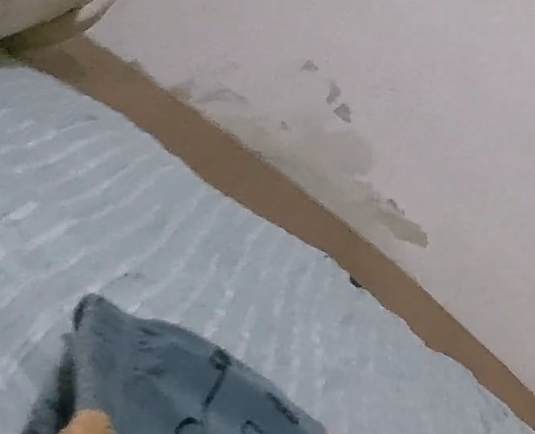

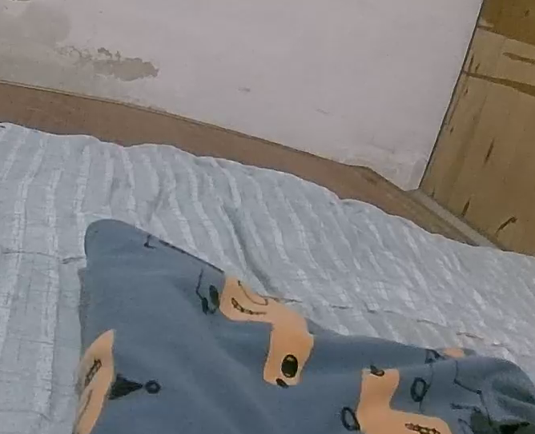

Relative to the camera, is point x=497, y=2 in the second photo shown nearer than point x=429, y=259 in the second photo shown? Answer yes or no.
no
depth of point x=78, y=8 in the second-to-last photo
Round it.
Seen from the camera, point x=78, y=8 in the second-to-last photo lies at a depth of 0.72m.
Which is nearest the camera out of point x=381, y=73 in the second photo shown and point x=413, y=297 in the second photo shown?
When point x=381, y=73 in the second photo shown and point x=413, y=297 in the second photo shown are compared by distance to the camera, the closer is point x=413, y=297 in the second photo shown.
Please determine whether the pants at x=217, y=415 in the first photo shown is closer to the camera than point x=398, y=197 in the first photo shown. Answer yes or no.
yes
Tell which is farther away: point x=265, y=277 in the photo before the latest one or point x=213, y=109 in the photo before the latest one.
Between point x=265, y=277 in the photo before the latest one and point x=213, y=109 in the photo before the latest one, the greater distance from the camera belongs to point x=213, y=109 in the photo before the latest one.
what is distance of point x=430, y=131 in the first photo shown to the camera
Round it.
The camera's distance to point x=430, y=131 in the first photo shown comes out to 1.37m.
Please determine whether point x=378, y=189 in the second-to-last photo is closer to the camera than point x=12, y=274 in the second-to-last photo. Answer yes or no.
no
